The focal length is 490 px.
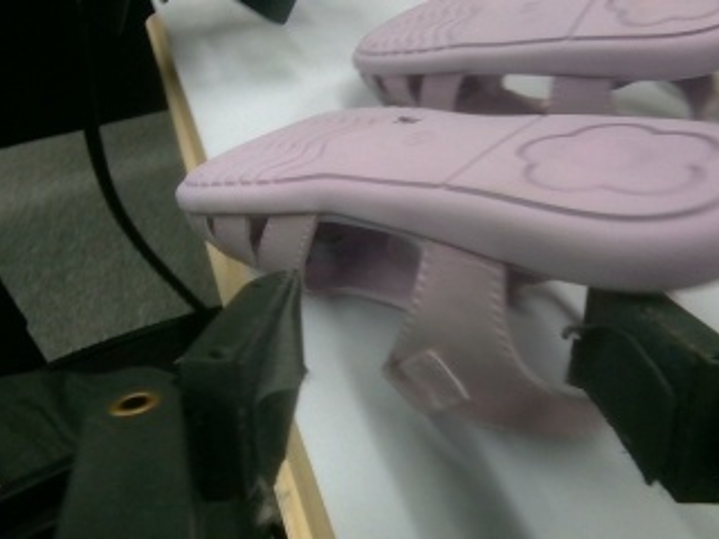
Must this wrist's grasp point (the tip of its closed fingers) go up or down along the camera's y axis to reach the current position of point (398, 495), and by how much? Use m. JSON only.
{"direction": "down", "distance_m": 0.052}

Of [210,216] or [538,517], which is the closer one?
[538,517]

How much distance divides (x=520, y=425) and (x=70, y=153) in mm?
1723

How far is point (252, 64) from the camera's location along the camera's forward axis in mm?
307

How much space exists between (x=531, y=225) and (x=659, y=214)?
0.021 m

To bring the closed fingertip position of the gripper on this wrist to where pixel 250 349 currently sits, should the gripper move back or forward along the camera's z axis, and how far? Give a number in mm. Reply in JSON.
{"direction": "back", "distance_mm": 40}

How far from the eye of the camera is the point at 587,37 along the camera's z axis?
0.158 meters

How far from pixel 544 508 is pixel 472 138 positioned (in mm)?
94

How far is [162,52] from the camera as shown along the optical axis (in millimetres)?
336

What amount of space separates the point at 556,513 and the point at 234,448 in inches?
3.52

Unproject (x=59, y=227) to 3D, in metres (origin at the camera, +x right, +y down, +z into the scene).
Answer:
(-0.758, -0.106, 1.296)

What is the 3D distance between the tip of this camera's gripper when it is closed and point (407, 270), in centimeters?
4.9

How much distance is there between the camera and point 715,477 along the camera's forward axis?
6.6cm

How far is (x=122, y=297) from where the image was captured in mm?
1108

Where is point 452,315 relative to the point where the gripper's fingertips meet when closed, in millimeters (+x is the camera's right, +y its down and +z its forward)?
(2, 3, -9)

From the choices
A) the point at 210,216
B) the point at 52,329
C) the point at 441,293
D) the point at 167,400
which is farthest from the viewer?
the point at 52,329

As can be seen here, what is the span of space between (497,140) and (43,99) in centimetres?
163.7

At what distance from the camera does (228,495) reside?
0.070 meters

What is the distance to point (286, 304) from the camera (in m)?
0.088

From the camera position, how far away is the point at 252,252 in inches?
5.57

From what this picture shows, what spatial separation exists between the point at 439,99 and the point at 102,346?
34.5 centimetres

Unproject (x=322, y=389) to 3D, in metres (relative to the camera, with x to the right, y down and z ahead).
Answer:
(-0.011, 0.036, 0.149)

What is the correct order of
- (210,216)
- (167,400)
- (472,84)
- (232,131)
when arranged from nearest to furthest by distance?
(167,400), (210,216), (472,84), (232,131)

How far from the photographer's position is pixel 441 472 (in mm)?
128

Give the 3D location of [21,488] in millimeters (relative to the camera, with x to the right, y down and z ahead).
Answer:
(-160, 104, 244)

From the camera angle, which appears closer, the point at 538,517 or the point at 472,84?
the point at 538,517
